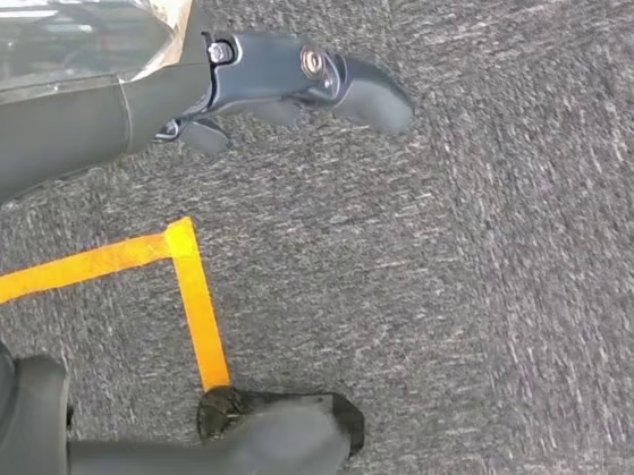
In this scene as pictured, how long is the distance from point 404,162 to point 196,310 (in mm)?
270

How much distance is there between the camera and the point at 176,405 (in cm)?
53.3

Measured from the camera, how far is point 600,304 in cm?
47.6

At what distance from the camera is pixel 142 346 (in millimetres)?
538

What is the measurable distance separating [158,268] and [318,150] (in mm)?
218

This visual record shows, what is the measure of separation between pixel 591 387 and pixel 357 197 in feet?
0.95

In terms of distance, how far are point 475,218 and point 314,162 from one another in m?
0.17

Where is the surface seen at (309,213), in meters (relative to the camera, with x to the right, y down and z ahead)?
(-0.009, -0.025, 0.513)

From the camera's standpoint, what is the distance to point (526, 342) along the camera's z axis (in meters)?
0.48

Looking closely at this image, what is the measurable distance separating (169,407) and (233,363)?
0.299ft

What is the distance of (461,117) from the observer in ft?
1.61

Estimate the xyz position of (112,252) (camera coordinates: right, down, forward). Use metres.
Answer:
(-0.231, 0.017, 0.539)

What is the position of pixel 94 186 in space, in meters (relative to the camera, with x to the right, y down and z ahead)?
(-0.254, -0.058, 0.544)

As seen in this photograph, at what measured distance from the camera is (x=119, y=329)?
542mm

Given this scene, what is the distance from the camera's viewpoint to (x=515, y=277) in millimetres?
486

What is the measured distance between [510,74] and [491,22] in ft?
0.18

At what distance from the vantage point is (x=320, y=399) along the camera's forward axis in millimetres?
506

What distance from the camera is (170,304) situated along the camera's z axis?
533mm
